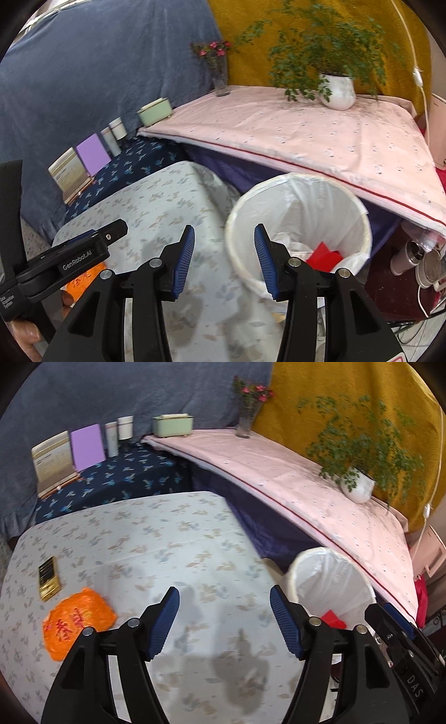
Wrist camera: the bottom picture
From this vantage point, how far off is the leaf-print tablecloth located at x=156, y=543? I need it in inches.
It's about 12.1in away.
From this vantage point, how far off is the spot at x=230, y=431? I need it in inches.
It's about 39.7in away.
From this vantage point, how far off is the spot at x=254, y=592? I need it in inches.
It's about 10.5in away.
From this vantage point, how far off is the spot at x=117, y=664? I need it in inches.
It's about 6.0in away.
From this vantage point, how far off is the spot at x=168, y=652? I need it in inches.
It's about 7.3in away.
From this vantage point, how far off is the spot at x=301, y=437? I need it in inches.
It's about 32.4in away.
